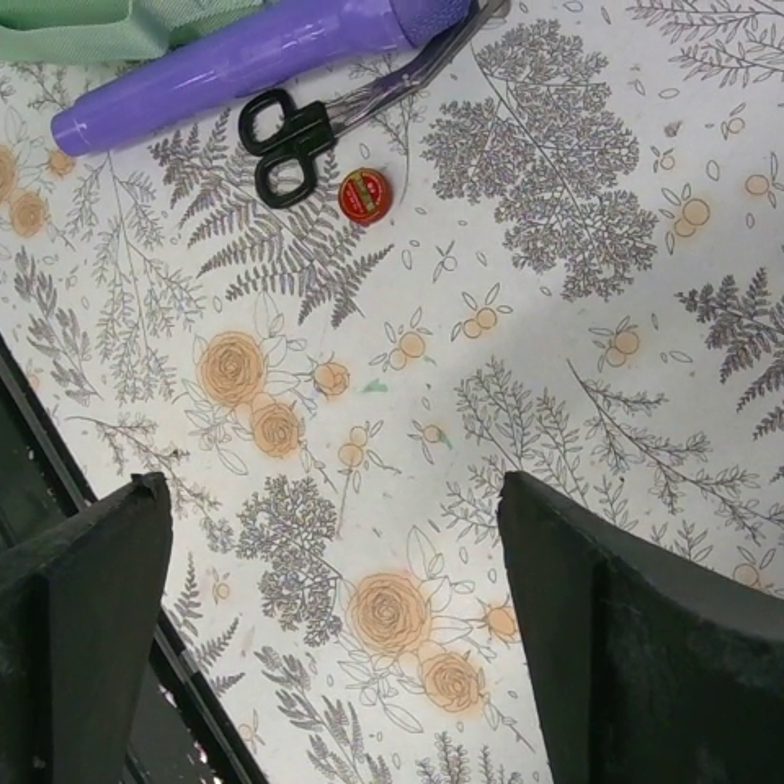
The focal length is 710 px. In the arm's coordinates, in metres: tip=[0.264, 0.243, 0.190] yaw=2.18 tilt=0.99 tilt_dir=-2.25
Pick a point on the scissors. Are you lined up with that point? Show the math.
Scissors: at (309, 131)
Spot straight below the gripper: (495, 461)
Error right in the picture ≈ -0.090 m
Error up in the picture ≈ 0.165 m
Picture right, in the arm's axes = (cos(yaw), sin(yaw)) = (cos(2.18), sin(2.18)) = (-0.572, 0.820)
Picture up, in the arm's axes = (-sin(yaw), cos(yaw)) = (-0.820, -0.572)
Move = error right · picture right + error up · picture up = -0.090 · (-0.572, 0.820) + 0.165 · (-0.820, -0.572) = (-0.084, -0.168) m
New position = tip + move = (0.264, 0.243) + (-0.084, -0.168) = (0.180, 0.075) m
Distance to move = √((-0.084)² + (-0.168)²) = 0.188 m
Lined up (within 0.02 m)? 0.188 ≥ 0.02, so no
